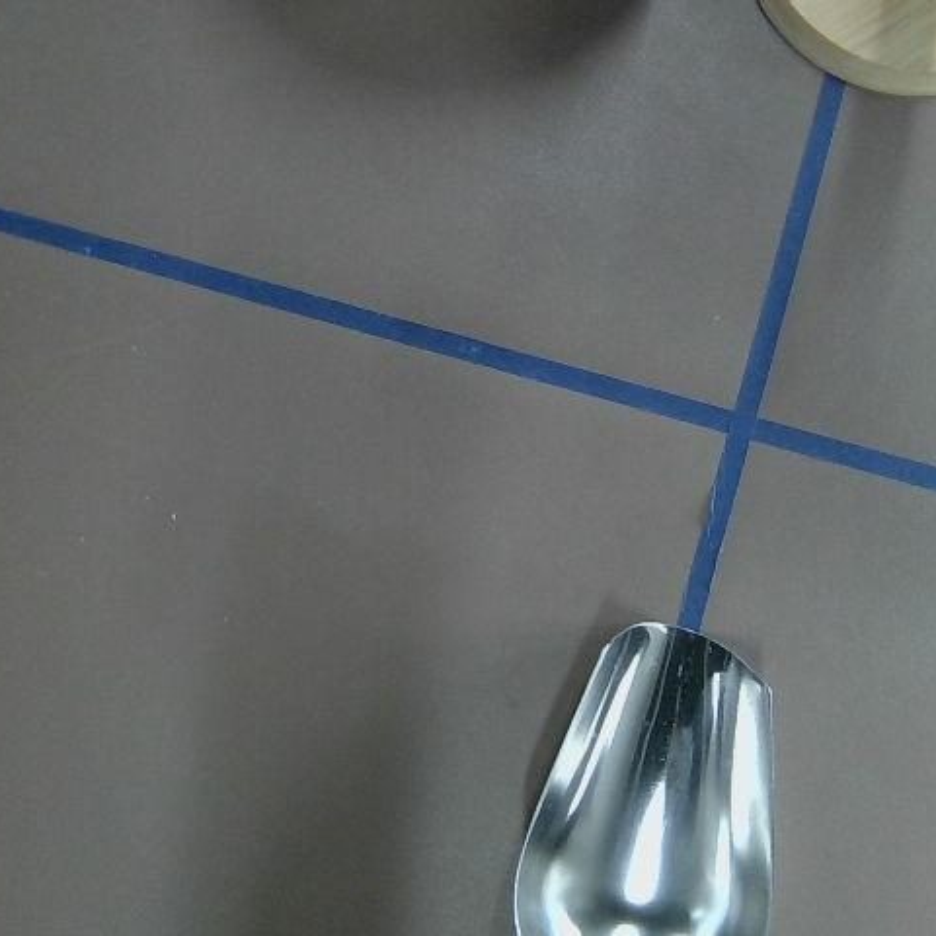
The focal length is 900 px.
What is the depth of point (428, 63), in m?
0.391
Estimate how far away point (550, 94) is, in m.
0.391
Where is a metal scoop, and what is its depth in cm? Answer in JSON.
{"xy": [652, 800], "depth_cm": 35.1}
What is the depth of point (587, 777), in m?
0.354
